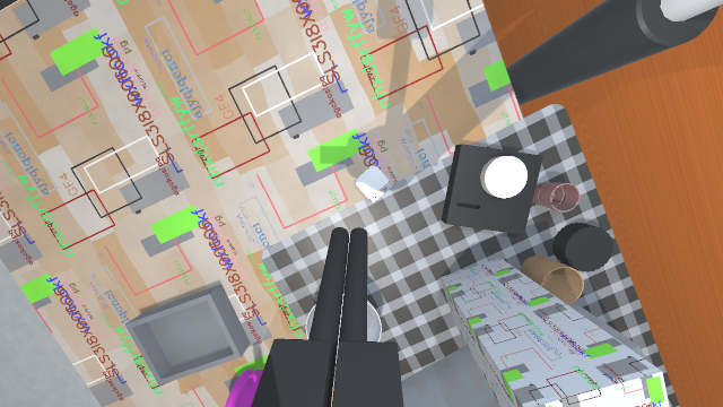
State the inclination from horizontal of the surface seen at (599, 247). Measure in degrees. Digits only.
0
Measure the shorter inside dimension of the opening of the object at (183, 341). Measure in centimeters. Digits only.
8.2
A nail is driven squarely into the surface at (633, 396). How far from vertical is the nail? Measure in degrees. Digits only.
0
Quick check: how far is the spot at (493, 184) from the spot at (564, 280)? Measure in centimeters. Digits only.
15.9
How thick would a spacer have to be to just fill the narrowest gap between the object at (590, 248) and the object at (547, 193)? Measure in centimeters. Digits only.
3.9
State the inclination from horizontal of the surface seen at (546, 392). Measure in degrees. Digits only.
90
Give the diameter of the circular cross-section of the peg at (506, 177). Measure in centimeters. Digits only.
4.9
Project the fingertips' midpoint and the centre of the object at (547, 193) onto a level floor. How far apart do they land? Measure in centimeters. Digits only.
23.7
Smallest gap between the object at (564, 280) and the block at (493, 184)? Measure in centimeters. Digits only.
4.0
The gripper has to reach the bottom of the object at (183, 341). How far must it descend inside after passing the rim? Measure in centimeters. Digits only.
2.1
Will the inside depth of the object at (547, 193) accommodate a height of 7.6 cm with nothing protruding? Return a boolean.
False
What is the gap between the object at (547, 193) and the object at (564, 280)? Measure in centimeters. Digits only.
6.3
